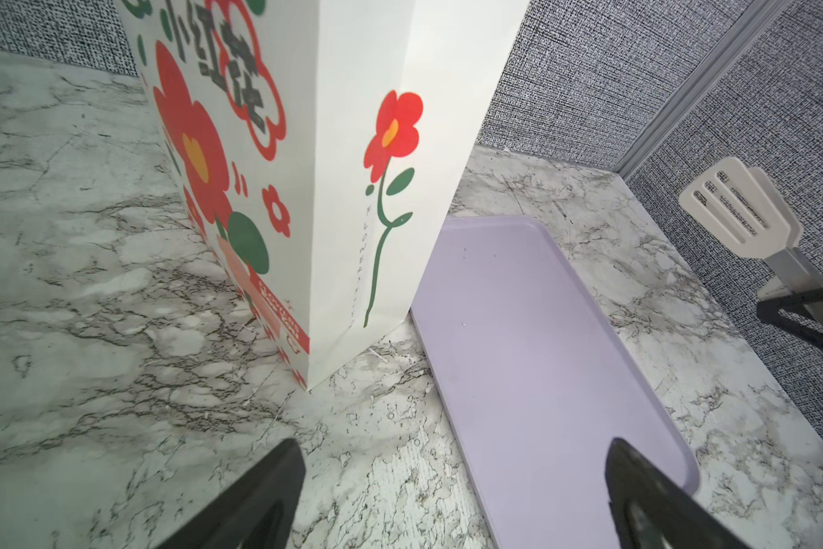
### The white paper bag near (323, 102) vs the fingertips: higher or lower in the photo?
higher

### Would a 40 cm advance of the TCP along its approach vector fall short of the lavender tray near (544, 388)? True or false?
false

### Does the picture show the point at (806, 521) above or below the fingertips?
below

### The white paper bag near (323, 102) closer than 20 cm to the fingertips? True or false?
true

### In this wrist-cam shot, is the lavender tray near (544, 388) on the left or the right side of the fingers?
right

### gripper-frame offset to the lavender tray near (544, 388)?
10.5 cm right, then 16.5 cm down, then 19.1 cm forward

